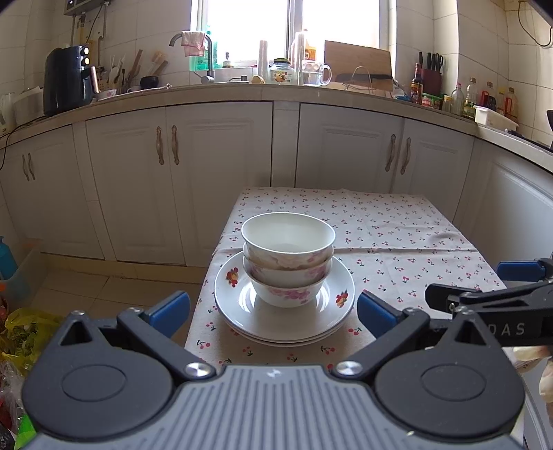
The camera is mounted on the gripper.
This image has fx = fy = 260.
Find the distance between point <128, 78> and the camera.
Options: 105.6 cm | 52.0 cm | 25.6 cm
105.6 cm

Estimate depth: point <124, 47>.
Options: 97.7 cm | 201.2 cm
97.7 cm

Looking at this photo, what's the depth of point <321, 93>?
Options: 71.8 cm | 299.7 cm | 146.7 cm
71.8 cm

Is it point <328, 218> or point <204, 227> that's farther from the camera?
Options: point <328, 218> | point <204, 227>
point <204, 227>

What is the depth value of point <114, 252>?
Options: 108.7 cm | 23.6 cm | 233.1 cm | 50.7 cm
108.7 cm

Depth reading at point <104, 287>?
Options: 1109.4 cm | 235.4 cm | 108.5 cm | 511.1 cm
108.5 cm

